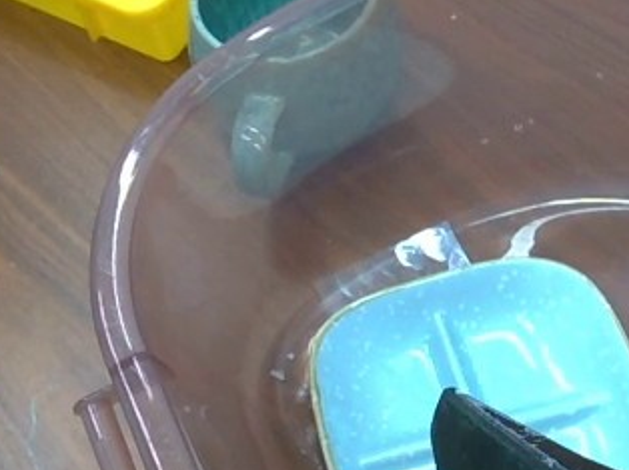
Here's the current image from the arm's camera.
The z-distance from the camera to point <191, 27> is 0.383 m.
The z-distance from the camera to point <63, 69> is 0.488 m.
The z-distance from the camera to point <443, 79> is 0.328 m.
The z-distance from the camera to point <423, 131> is 0.347 m.
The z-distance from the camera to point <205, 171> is 0.280 m.
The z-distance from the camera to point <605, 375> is 0.351 m.
